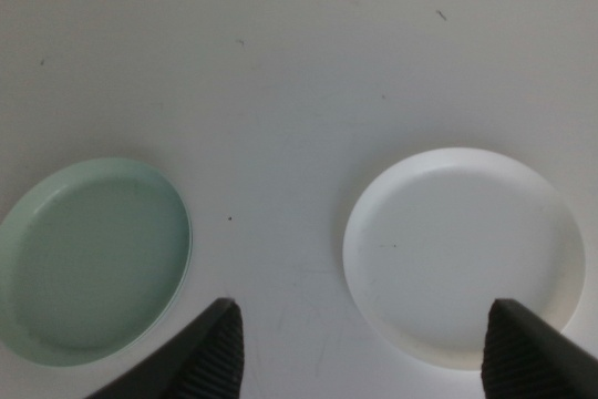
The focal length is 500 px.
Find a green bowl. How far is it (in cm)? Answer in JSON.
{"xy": [88, 261], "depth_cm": 45.3}
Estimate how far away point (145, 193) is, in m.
0.478
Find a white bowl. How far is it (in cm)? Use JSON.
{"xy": [465, 255], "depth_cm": 41.5}
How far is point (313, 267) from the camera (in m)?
0.430
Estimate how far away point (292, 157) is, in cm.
47.8
